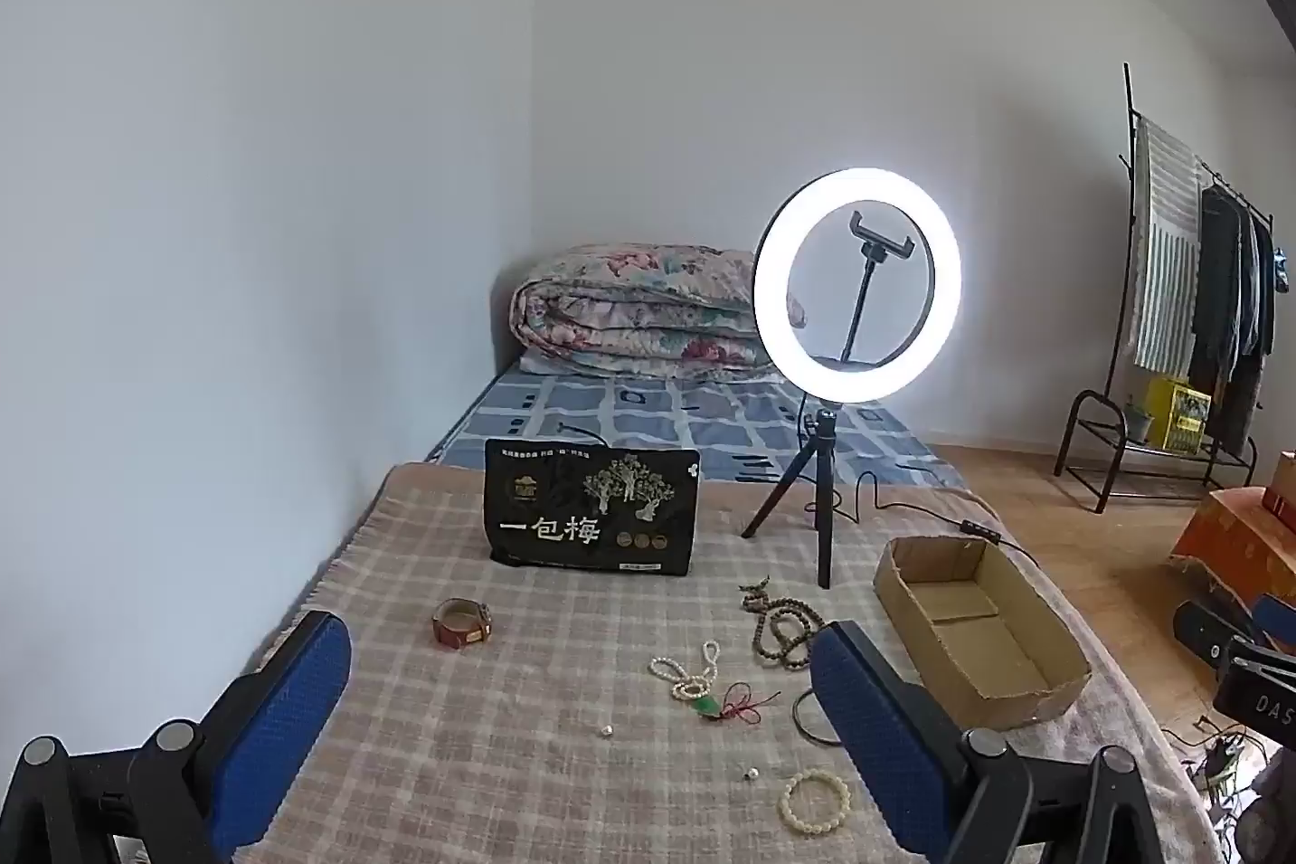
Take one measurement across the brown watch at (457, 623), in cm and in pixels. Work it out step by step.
Physical size ≈ 5.7 cm
Opposite edges: (431, 623), (490, 623)
Apparent size = 490 - 431 = 59 px
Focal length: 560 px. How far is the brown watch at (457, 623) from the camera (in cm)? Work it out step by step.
Distance = focal length * physical size / apparent size = 560 * 5.7 / 59 = 54.1 cm
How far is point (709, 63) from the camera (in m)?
1.43
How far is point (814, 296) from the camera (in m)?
1.74
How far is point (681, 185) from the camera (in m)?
1.62
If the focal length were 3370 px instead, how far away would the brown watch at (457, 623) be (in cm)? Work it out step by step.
Distance = focal length * physical size / apparent size = 3370 * 5.7 / 59 = 325.6 cm
